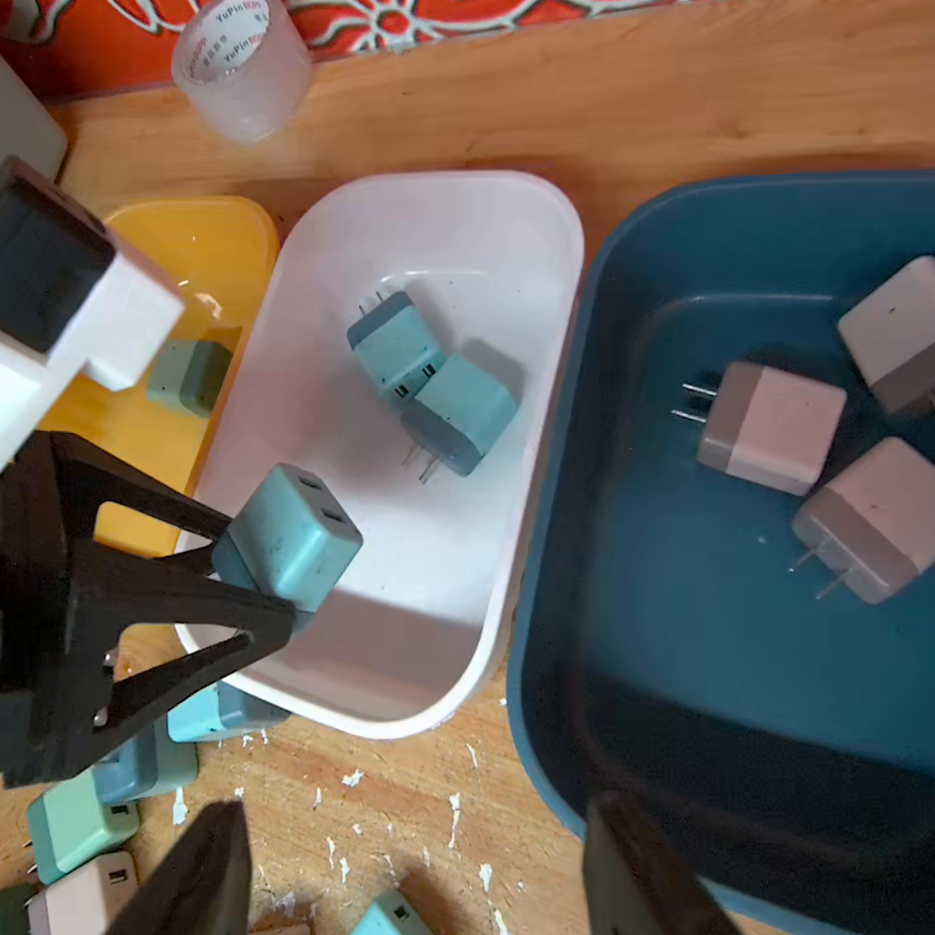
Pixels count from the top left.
With the gripper held still, toward which side of the image should the dark blue tray @ (x=805, y=705) be moved to come in line with it? left
Hey, in this wrist-cam shot, is the dark blue tray @ (x=805, y=705) down or up from the yellow tray @ (x=206, y=251)? down
For the yellow tray @ (x=206, y=251), the stationary target, which direction must the dark blue tray @ (x=805, y=705) be moved horizontally in the image? left
Which way, closer to the camera or farther from it, must the yellow tray @ (x=206, y=251) be carried to arrive at the dark blue tray @ (x=805, y=705)? closer
